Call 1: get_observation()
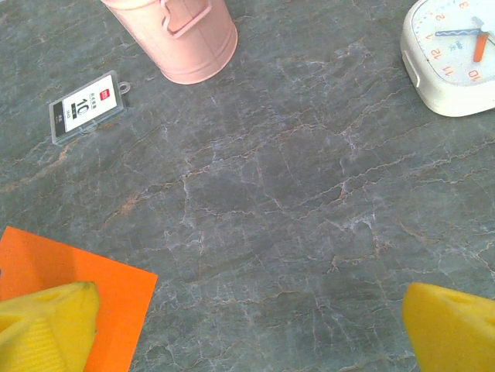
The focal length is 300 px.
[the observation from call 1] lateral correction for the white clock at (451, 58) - right: 0.14 m
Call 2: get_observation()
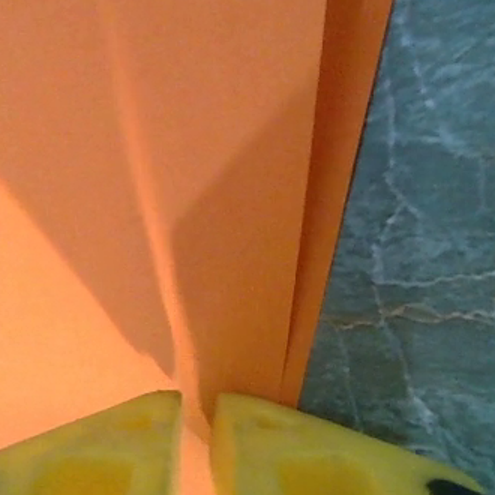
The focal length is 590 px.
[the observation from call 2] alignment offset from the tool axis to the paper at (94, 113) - left: 0.02 m, up: 0.04 m
